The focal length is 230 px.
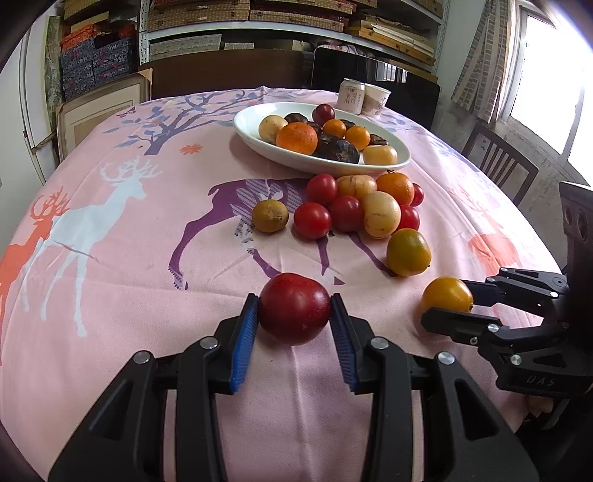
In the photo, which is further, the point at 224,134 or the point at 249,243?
the point at 224,134

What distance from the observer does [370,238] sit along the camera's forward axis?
0.197 m

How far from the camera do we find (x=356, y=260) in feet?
0.584

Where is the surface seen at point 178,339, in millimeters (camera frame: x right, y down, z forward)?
(-68, 57, 116)

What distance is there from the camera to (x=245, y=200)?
21.2 centimetres

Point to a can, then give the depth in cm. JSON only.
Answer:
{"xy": [351, 97], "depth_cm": 45.7}

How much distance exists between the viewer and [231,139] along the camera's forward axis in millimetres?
296

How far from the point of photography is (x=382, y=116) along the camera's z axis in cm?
51.5

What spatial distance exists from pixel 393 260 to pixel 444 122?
5.785 ft

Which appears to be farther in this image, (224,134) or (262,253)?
(224,134)

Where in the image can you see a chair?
(497, 169)

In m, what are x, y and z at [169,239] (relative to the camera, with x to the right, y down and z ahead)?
(-0.101, -0.004, 0.167)

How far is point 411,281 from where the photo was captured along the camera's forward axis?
6.56 inches

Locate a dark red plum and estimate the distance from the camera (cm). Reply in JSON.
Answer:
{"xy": [295, 309], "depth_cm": 10.3}

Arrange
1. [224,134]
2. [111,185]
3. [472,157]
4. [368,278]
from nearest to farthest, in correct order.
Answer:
1. [368,278]
2. [111,185]
3. [224,134]
4. [472,157]

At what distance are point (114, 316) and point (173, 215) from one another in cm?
10.5

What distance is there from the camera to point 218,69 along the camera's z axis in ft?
2.879

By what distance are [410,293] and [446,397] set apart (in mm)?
121

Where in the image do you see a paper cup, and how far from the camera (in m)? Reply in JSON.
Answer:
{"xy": [376, 100], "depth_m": 0.464}

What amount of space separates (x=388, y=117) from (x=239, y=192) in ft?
1.730

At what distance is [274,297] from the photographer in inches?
4.24

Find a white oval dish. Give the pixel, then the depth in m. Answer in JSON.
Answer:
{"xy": [259, 143], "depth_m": 0.218}
